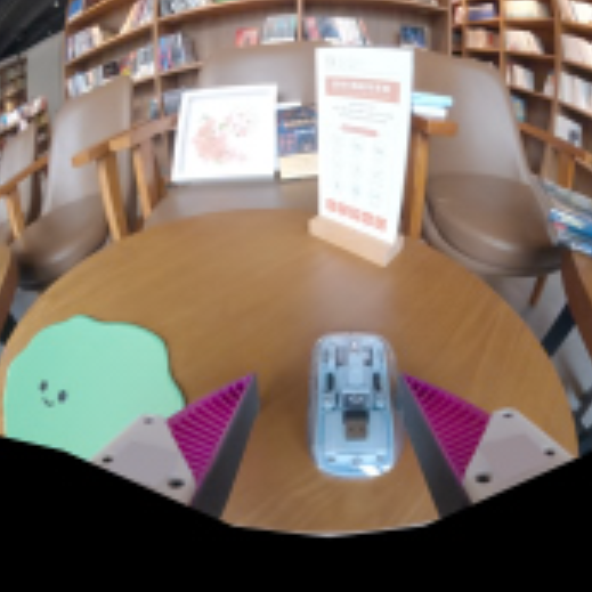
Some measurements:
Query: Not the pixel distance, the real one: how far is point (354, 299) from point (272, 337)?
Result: That's roughly 3.3 in.
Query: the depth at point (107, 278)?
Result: Close to 12.6 in.
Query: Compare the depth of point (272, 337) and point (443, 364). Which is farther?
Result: Point (272, 337) is the farther one.
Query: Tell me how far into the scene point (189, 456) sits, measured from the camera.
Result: Around 3.4 in.
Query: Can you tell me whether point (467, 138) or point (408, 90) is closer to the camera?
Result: Should be point (408, 90).
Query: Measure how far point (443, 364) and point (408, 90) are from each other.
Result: ~9.0 in
